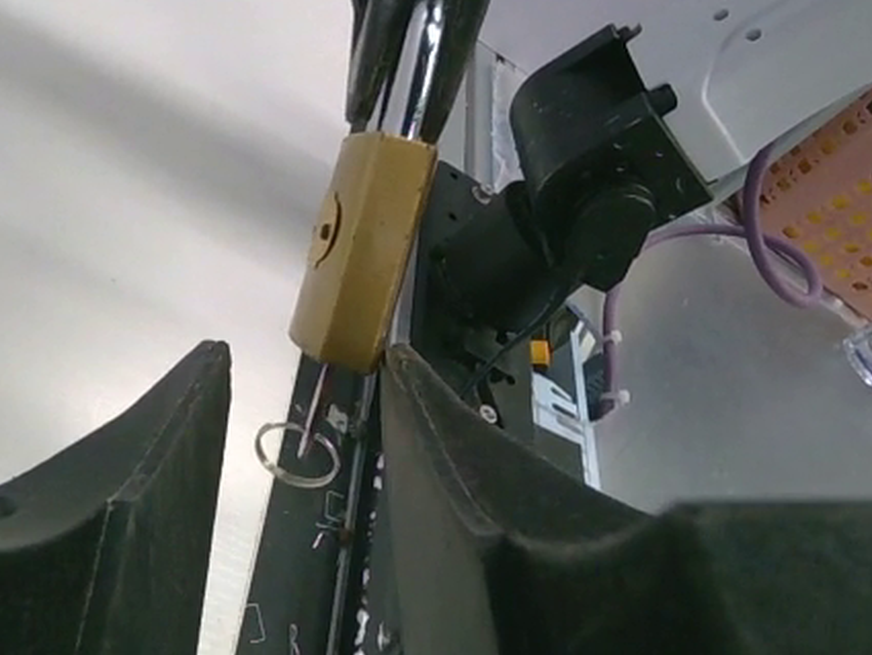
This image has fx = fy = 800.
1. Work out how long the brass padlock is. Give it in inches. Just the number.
1.5
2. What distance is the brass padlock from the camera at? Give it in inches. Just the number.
5.1
